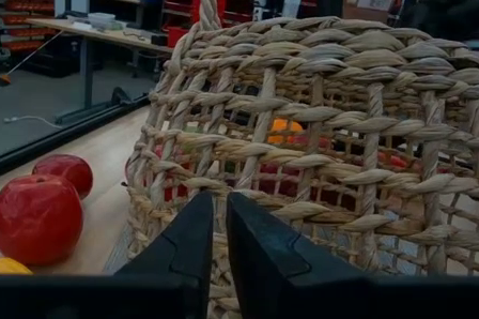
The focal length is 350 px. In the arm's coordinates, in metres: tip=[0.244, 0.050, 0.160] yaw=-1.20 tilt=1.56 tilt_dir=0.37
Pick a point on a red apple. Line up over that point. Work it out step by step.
Red apple: at (36, 217)
Spot straight below the gripper: below the image
Error right in the image ≈ -0.121 m
Error up in the image ≈ 0.149 m
Image right, in the arm's axes = (cos(yaw), sin(yaw)) = (cos(-1.20), sin(-1.20)) = (0.362, -0.932)
Image up, in the arm's axes = (-sin(yaw), cos(yaw)) = (0.932, 0.362)
Move = error right × image right + error up × image up = -0.121 × (0.362, -0.932) + 0.149 × (0.932, 0.362) = (0.095, 0.167) m
New position = tip + move = (0.244, 0.050) + (0.095, 0.167) = (0.339, 0.217) m
Distance to move = √(0.095² + 0.167²) = 0.192 m
Lined up already (within 0.02 m)? 0.192 ≥ 0.02, so no
